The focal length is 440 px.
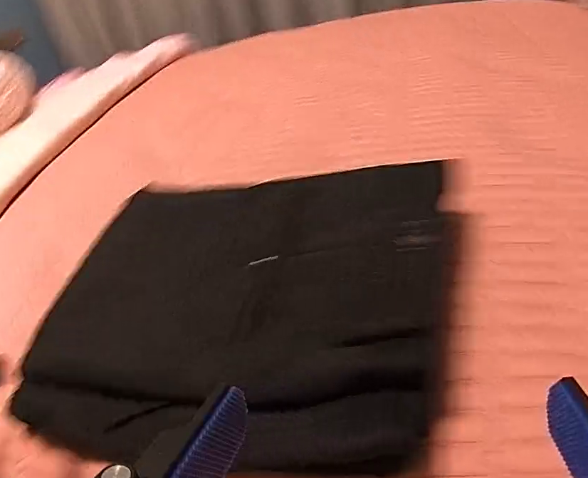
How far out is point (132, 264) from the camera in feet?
1.199

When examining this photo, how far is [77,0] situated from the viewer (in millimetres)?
1696

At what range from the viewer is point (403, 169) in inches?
15.24

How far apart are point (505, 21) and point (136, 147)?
2.380 ft

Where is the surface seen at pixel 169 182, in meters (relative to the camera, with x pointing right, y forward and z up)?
(-0.155, 0.526, 0.069)

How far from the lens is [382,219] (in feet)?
1.086

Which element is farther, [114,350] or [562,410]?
[114,350]

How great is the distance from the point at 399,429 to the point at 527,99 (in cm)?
44.4

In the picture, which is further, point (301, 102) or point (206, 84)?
point (206, 84)

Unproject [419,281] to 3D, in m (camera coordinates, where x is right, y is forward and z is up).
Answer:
(0.079, 0.270, -0.027)

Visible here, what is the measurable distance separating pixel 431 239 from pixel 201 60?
97.2cm

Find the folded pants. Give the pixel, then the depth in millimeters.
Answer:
(268, 313), 281 millimeters

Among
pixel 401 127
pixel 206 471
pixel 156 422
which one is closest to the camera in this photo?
pixel 206 471

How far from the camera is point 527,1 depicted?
83.6cm

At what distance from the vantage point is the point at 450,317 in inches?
10.05

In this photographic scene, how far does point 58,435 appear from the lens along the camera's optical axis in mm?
246

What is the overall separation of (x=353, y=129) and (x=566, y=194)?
257mm

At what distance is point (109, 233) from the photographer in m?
0.423
